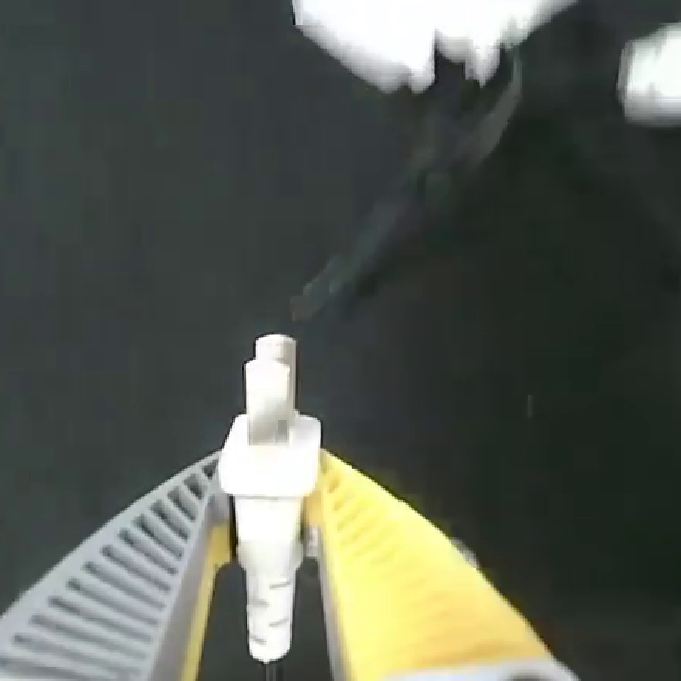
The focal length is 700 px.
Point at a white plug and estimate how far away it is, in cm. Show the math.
Position in the image: (269, 456)
Edge pixels: (225, 491), (303, 504)
Apparent span = sqrt((303 - 225)^2 + (504 - 491)^2) = 79 px
Real span: about 1.4 cm
Depth = focal length * real span / apparent span = 700 * 1.4 / 79 = 12.4 cm
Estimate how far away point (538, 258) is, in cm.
29.0
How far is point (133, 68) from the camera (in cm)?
27.1
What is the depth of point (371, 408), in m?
0.284
